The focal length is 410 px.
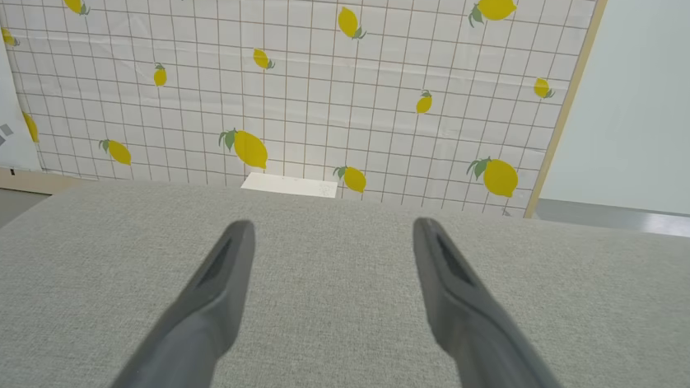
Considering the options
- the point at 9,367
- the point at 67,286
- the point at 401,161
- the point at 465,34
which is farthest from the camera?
the point at 401,161

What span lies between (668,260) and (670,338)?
0.467 feet

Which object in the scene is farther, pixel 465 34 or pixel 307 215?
pixel 465 34

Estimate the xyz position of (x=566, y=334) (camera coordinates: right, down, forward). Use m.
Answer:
(0.156, 0.099, 0.289)

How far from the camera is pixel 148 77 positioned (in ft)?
2.94

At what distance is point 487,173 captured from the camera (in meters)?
0.96

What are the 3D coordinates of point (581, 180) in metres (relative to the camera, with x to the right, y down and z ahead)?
(0.656, -0.037, 1.152)

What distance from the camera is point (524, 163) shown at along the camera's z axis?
947 millimetres

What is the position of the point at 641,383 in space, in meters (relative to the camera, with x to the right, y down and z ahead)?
(0.187, 0.120, 0.256)

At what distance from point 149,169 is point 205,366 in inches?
41.28

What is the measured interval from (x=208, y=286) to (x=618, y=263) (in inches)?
16.57

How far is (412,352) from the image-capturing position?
26.1 cm

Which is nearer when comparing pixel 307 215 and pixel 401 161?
pixel 307 215

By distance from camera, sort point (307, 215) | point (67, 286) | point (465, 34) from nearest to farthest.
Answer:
point (67, 286) → point (307, 215) → point (465, 34)

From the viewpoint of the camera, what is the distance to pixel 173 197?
43.4 centimetres

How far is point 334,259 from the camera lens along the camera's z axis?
0.34 m

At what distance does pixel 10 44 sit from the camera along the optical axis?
0.87 m

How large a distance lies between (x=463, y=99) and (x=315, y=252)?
0.66 meters

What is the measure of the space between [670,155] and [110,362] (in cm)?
135.5

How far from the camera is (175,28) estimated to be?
2.766 feet

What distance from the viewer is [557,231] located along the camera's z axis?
44.5 centimetres

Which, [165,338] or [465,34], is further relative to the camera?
[465,34]

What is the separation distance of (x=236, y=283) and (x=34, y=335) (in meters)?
0.25
